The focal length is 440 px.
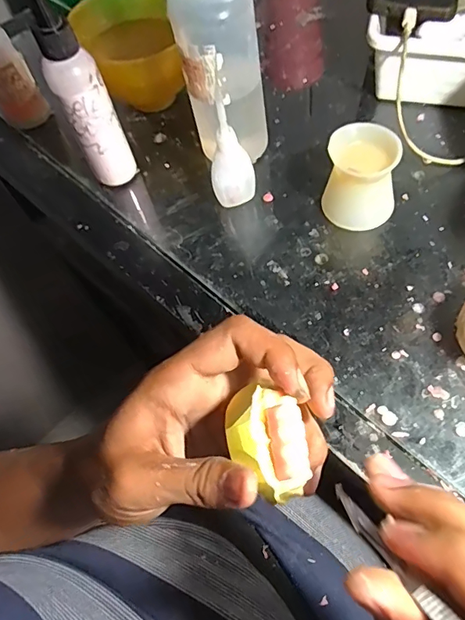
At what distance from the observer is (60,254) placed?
2.796 feet

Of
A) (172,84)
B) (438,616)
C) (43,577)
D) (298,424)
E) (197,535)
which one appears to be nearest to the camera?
(438,616)

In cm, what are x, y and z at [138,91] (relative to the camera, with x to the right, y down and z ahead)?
(-7.5, -18.2, 45.7)

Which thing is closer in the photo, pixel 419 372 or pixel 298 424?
pixel 298 424

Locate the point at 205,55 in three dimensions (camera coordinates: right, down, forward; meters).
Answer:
(-0.012, -0.172, 0.364)

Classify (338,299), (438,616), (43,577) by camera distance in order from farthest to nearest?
(338,299) > (43,577) > (438,616)

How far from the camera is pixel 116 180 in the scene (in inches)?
17.40

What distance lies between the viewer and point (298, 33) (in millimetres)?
532

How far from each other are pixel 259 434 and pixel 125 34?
0.443 meters

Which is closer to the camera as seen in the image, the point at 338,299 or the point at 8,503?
the point at 8,503

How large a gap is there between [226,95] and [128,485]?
30.8 centimetres

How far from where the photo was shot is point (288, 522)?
30.8 cm

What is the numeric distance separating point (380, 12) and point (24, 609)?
0.511 m

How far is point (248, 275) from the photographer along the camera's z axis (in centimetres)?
37.8

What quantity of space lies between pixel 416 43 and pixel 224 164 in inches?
7.62

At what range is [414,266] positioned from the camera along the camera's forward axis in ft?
1.172

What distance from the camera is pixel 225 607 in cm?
24.6

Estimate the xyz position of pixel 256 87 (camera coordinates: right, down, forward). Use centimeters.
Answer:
(2.6, -16.8, 39.6)

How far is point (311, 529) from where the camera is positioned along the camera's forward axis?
1.014ft

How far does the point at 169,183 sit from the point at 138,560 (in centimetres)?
31.6

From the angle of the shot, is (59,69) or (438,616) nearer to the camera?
(438,616)

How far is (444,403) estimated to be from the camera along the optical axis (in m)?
0.291

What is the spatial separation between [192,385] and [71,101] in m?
0.263
